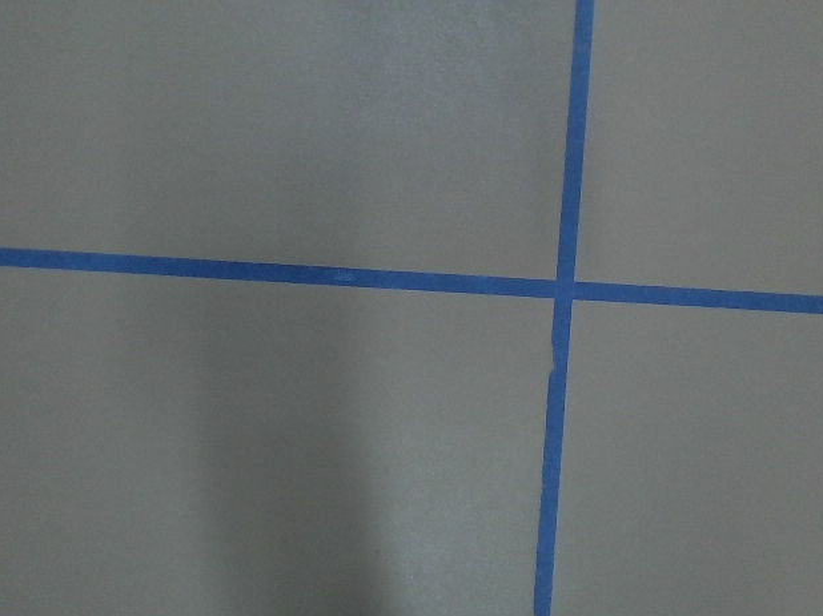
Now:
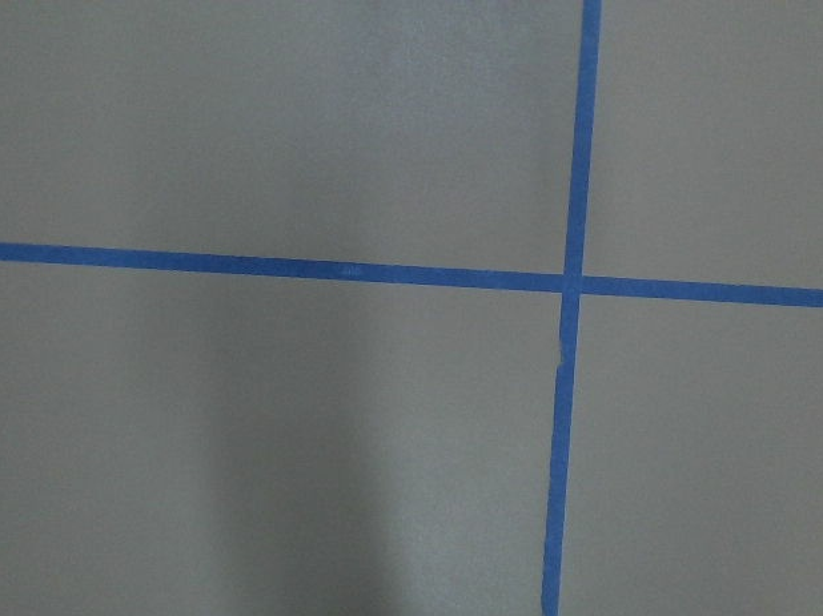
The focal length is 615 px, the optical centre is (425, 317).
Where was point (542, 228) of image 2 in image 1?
[535, 233]
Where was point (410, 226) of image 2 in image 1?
[403, 232]
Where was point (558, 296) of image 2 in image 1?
[551, 301]
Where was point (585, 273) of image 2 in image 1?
[577, 279]
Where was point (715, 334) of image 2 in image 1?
[707, 340]
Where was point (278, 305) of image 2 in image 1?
[271, 310]
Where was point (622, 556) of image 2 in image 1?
[614, 562]
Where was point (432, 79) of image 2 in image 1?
[424, 84]
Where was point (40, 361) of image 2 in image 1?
[31, 366]
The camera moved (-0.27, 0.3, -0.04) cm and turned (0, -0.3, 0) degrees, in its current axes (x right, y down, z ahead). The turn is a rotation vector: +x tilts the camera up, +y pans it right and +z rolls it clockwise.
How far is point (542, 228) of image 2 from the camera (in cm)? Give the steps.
Match in image 1: (535, 233)
Lens distortion: small
With the camera's turn undone = (535, 233) rotated by (0, 0.3, 0) degrees = (538, 233)
Parallax in y = 233 - 228 = 5 px, too small to triangulate
Estimated depth ≈ 33.7 cm
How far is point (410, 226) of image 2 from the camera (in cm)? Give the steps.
Match in image 1: (403, 232)
Lens distortion: small
With the camera's turn undone = (403, 232) rotated by (0, 0.3, 0) degrees = (406, 232)
Parallax in y = 232 - 226 = 6 px, too small to triangulate
Estimated depth ≈ 33.7 cm
